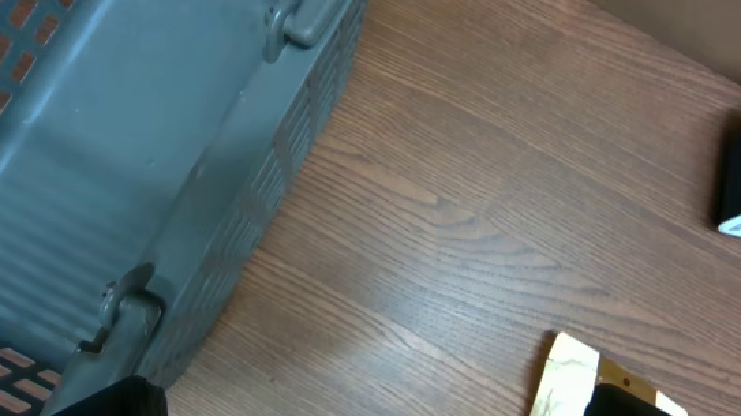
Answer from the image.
Left or right: which way must the jaws travel to line up with the grey slotted plastic basket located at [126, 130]?
left
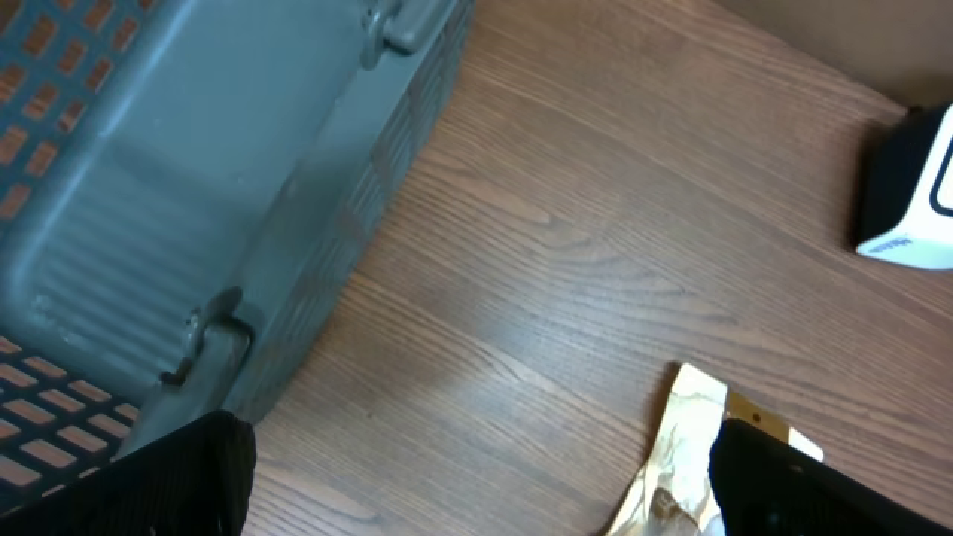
Left or right: which way must the jaws travel to line up with the grey perforated plastic basket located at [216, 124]?
left
